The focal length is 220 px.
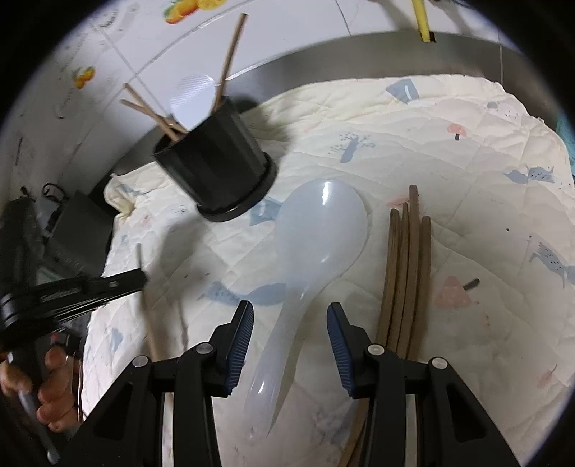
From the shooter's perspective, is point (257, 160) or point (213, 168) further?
point (257, 160)

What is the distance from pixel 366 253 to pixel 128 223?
1.515 feet

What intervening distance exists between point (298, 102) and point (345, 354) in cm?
31.5

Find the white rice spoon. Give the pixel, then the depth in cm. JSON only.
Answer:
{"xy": [316, 230], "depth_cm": 18.8}

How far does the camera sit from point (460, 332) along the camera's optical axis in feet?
0.33

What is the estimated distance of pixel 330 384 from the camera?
0.12 metres

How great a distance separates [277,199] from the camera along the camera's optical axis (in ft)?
0.75

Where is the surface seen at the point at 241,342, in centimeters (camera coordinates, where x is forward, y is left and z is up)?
(9.2, 2.1, -4.3)

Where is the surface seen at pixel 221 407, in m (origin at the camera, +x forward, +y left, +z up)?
(0.136, 0.054, -0.128)

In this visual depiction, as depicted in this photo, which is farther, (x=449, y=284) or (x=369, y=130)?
(x=369, y=130)

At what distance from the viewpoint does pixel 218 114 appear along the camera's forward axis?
16.3 cm

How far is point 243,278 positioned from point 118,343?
0.23m

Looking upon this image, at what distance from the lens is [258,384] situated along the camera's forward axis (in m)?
0.14

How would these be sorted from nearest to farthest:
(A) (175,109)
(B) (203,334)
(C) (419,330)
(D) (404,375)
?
(D) (404,375)
(C) (419,330)
(B) (203,334)
(A) (175,109)

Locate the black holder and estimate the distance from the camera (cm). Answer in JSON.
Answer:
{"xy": [215, 168], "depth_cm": 19.1}

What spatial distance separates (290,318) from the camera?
15.6 centimetres

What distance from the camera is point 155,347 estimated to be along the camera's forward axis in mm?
190

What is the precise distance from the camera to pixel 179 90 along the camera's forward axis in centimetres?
19.4

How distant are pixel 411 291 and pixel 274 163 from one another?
217mm
